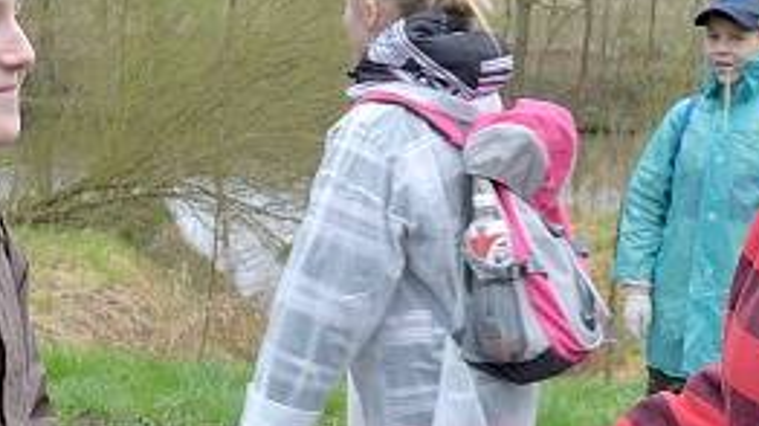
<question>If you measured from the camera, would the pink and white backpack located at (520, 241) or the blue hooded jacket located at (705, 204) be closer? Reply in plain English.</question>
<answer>Measured from the camera, the closer of the pink and white backpack located at (520, 241) and the blue hooded jacket located at (705, 204) is the pink and white backpack.</answer>
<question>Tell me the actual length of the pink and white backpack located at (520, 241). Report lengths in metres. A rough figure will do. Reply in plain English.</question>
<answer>The physical length of the pink and white backpack located at (520, 241) comes to roughly 0.4 metres.</answer>
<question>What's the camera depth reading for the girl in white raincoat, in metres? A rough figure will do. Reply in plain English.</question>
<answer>Looking through the camera, the girl in white raincoat is about 3.0 metres away.</answer>
